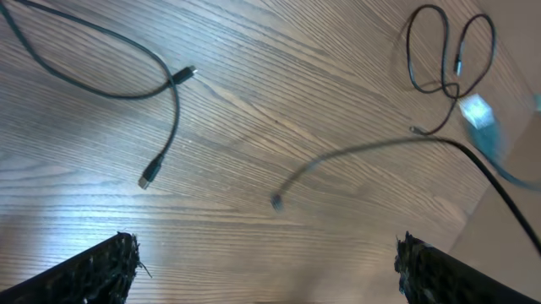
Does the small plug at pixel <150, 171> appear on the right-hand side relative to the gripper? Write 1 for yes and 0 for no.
0
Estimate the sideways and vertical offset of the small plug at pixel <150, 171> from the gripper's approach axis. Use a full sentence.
To line the gripper up with the small plug at pixel <150, 171> in its own frame, it should move 15.8cm left and 10.9cm down.
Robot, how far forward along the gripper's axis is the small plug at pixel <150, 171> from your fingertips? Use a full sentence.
Along the gripper's pointing direction, the small plug at pixel <150, 171> lies ahead of the fingertips by 24.0cm.
